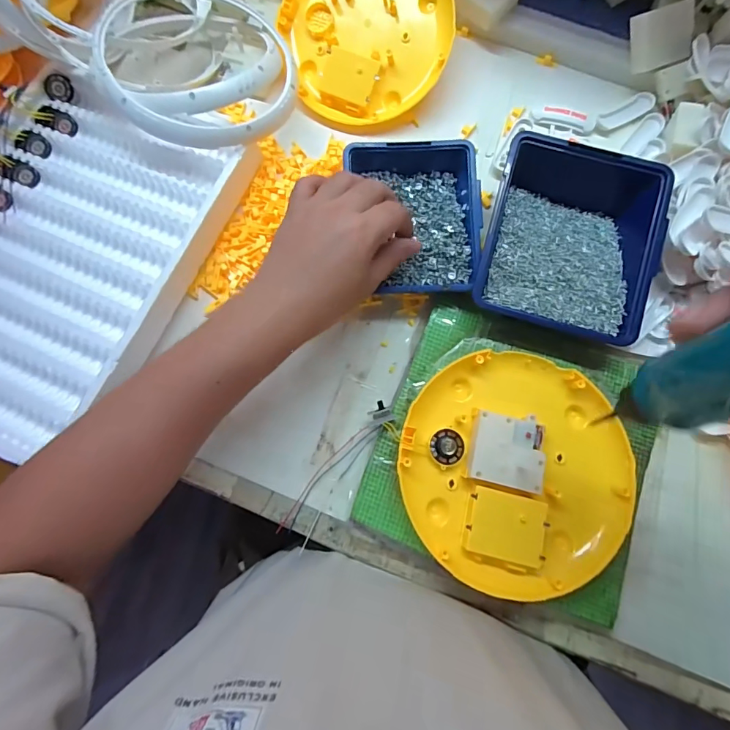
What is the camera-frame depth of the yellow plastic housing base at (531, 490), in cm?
35.3
